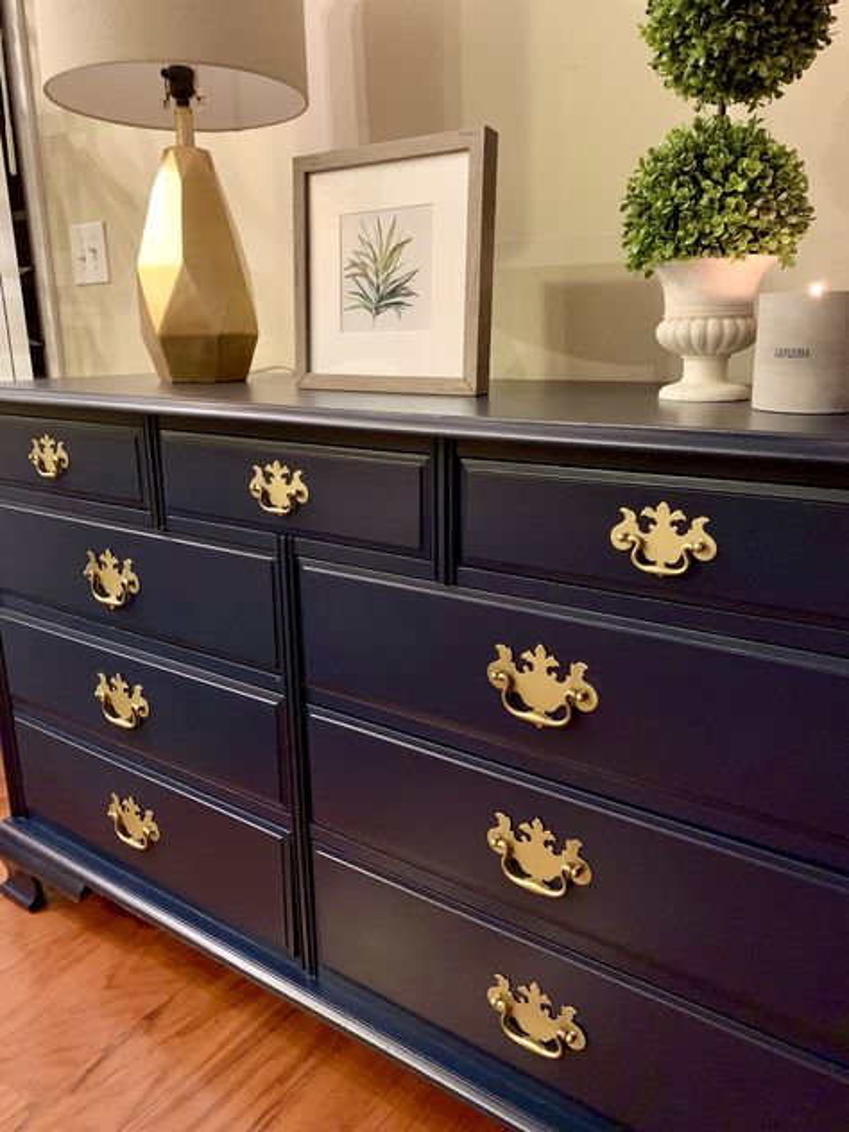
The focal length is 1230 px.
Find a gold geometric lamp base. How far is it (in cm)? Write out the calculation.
Position in the image: (192, 276)
Edges: (178, 111), (206, 380)
Apparent size = √((206 - 178)² + (380 - 111)²) = 270 px
True size ≈ 36.0 cm
Depth = focal length · true size / apparent size = 1230 · 36.0 / 270 = 164.0 cm
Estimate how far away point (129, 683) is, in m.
1.61
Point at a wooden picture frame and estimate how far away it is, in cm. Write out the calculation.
Position in the image: (398, 264)
Edges: (380, 389), (412, 138)
Apparent size = √((412 - 380)² + (389 - 138)²) = 253 px
True size ≈ 29.8 cm
Depth = focal length · true size / apparent size = 1230 · 29.8 / 253 = 144.9 cm
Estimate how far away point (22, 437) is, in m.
1.61
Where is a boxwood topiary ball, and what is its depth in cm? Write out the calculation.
Position in the image: (715, 196)
Edges: (624, 214), (806, 180)
Apparent size = √((806 - 624)² + (214 - 180)²) = 185 px
True size ≈ 18.2 cm
Depth = focal length · true size / apparent size = 1230 · 18.2 / 185 = 121.0 cm
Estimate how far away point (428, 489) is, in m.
1.25
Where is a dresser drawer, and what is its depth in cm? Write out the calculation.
Position in the image: (181, 835)
Edges: (20, 753), (285, 907)
Apparent size = √((285 - 20)² + (907 - 753)²) = 306 px
True size ≈ 40.7 cm
Depth = focal length · true size / apparent size = 1230 · 40.7 / 306 = 163.6 cm
